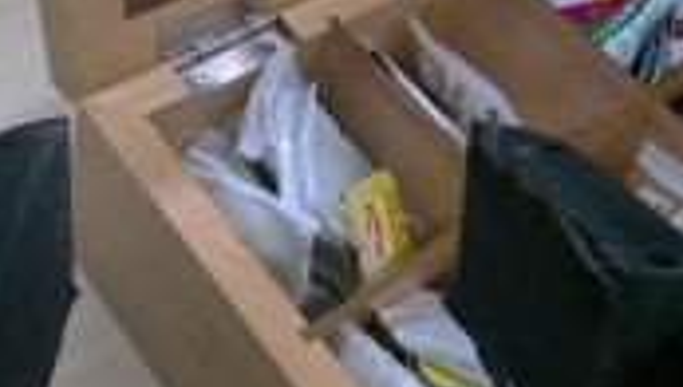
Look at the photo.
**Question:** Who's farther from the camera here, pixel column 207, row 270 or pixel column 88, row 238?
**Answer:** Pixel column 88, row 238

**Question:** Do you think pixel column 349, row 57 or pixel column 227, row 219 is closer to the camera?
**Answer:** Pixel column 227, row 219

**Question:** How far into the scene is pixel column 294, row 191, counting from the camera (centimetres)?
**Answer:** About 21.4 cm

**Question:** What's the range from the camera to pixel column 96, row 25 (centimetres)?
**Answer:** About 20.2 cm

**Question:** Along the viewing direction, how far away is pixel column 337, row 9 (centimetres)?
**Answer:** About 25.2 cm

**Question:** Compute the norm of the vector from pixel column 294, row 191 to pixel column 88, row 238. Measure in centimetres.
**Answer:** About 7.2 cm

